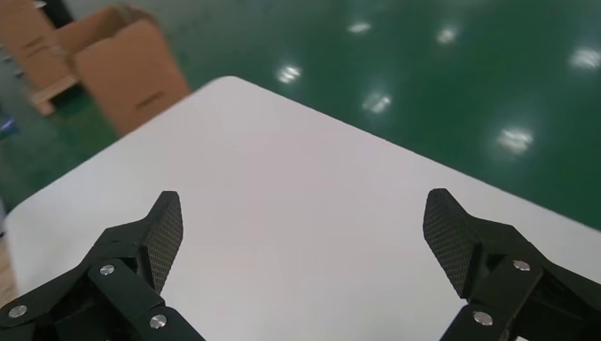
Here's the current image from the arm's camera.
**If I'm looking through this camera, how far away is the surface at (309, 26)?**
~246 cm

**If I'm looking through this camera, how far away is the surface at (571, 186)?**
~120 cm

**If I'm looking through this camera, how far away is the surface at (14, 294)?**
~138 cm

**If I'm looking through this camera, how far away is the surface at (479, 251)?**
~11 cm

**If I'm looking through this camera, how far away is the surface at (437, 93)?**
~168 cm

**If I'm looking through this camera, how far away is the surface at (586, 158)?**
~125 cm

